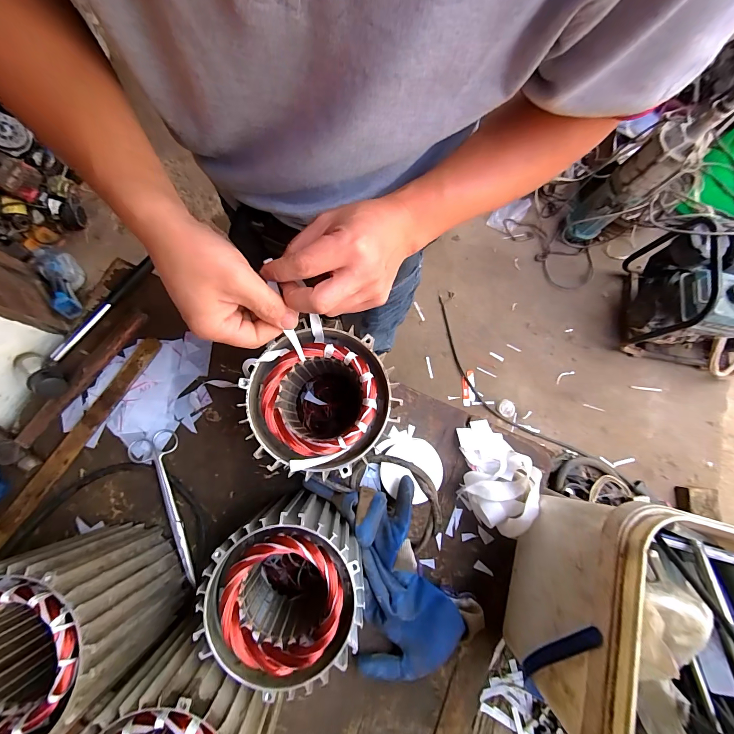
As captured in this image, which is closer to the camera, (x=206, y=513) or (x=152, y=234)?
(x=152, y=234)

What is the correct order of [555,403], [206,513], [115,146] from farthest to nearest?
1. [555,403]
2. [206,513]
3. [115,146]

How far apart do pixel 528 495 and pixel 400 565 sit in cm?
16.8

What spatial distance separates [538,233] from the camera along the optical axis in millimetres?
1387

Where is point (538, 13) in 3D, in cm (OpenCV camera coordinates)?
(9.6, -19.7, 18.8)

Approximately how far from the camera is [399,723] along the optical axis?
37.2 cm

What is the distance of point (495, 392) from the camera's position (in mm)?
1298

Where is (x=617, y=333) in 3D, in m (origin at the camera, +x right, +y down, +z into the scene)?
(1.024, -0.136, 1.376)

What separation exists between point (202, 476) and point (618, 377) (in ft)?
4.92

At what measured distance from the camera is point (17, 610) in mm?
305

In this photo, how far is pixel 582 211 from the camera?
4.150 ft

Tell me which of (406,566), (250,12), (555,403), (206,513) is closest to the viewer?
(250,12)

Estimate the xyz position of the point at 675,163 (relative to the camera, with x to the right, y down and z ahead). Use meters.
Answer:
(0.840, -0.554, 0.920)

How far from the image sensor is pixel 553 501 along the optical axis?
37.4cm

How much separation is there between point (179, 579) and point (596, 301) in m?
1.61

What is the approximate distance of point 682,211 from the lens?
3.766ft

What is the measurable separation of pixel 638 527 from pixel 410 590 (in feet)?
0.82

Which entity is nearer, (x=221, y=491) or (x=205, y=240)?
(x=205, y=240)

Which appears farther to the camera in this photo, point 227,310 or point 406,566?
point 406,566

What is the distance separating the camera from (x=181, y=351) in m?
0.46

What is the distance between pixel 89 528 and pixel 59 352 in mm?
225

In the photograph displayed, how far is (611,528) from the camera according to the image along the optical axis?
0.872ft

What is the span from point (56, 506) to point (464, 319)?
4.095ft
